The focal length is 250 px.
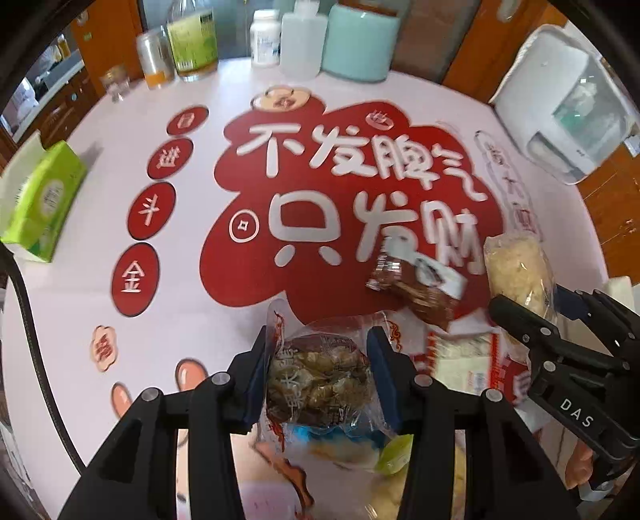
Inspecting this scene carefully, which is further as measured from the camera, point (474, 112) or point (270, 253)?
point (474, 112)

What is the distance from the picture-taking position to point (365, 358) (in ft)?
0.33

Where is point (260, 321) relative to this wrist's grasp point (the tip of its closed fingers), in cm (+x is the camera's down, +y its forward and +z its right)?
(0.0, 3.4, -4.0)

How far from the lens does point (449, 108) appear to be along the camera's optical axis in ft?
0.99

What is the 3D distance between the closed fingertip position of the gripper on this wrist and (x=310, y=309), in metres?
0.04

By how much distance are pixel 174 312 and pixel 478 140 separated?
439 mm

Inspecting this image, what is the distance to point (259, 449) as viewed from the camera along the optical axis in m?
0.13

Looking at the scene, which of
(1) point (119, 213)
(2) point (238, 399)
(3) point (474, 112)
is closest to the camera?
(2) point (238, 399)

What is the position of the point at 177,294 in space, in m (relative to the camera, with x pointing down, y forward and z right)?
(0.017, 0.163, -0.105)

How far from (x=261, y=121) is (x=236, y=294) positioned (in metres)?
0.19

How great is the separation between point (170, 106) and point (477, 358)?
1.474ft

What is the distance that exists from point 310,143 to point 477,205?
196 millimetres

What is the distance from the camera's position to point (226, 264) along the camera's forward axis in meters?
0.17

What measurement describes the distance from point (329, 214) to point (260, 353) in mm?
137

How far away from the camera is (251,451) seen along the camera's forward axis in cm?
13.3

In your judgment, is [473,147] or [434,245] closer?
[434,245]

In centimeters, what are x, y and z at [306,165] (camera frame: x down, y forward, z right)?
(-9.8, 21.4, -1.1)

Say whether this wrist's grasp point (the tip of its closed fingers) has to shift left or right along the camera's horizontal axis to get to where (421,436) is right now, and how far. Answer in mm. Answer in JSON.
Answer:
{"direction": "right", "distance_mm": 27}

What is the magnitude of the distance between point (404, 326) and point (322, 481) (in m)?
0.13

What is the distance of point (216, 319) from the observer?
0.530ft

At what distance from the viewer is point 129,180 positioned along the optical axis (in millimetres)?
191

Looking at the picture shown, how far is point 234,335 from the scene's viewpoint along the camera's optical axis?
160 mm

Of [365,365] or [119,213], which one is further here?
[119,213]

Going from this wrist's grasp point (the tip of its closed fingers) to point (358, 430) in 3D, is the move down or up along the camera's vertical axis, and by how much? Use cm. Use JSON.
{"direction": "down", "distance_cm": 3.4}

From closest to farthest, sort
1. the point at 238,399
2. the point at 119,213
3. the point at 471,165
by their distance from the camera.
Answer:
the point at 238,399 < the point at 119,213 < the point at 471,165

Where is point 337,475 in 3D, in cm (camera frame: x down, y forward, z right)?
(14.8, 13.3, 1.4)

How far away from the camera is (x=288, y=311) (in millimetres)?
170
